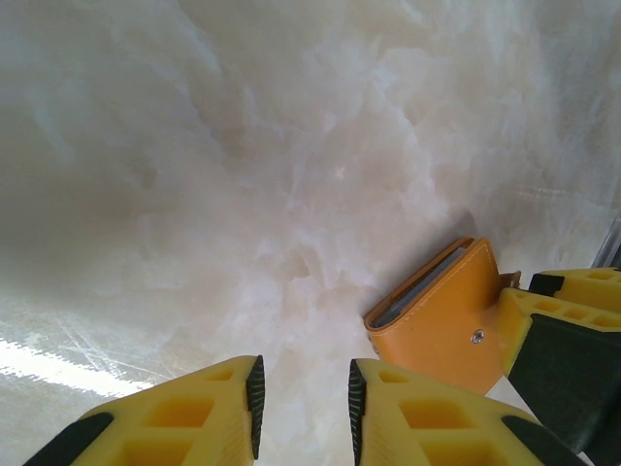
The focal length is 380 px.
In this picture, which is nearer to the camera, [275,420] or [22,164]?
[22,164]

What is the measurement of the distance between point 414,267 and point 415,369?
4.9cm

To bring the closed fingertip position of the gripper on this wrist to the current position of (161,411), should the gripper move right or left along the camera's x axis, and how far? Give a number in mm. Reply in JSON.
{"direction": "left", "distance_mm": 27}

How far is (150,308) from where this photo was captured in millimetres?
122

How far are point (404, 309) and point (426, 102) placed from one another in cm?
9.1

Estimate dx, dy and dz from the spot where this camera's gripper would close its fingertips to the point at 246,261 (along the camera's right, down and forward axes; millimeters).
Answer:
(-21, -25, 43)

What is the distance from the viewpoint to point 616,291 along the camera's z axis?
173 mm

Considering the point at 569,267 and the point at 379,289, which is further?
the point at 569,267

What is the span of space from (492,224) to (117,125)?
7.72 inches

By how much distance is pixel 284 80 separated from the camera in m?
0.13

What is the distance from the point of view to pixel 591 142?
25.6 centimetres

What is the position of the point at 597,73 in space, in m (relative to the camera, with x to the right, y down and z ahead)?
(0.182, -0.101, 0.235)

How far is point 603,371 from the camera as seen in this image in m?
0.14

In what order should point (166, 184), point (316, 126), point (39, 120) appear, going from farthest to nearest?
point (316, 126), point (166, 184), point (39, 120)

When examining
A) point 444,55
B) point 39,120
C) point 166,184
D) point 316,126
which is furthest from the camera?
point 444,55

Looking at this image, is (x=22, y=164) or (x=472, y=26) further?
(x=472, y=26)

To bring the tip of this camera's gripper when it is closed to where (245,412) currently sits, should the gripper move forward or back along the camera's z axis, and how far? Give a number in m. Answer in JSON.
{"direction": "back", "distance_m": 0.023}

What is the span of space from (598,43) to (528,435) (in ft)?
0.86

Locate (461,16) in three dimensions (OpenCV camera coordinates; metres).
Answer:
(0.067, -0.094, 0.161)

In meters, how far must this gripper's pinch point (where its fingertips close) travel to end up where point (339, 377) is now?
0.09

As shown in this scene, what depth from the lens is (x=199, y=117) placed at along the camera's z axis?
0.376ft

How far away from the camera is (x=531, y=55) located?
194 mm

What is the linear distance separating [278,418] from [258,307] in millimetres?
58

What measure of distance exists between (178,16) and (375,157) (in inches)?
3.44

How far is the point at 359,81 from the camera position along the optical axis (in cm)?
14.2

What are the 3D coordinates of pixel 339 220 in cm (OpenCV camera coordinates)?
(1.4, -0.6, 15.5)

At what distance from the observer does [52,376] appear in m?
0.11
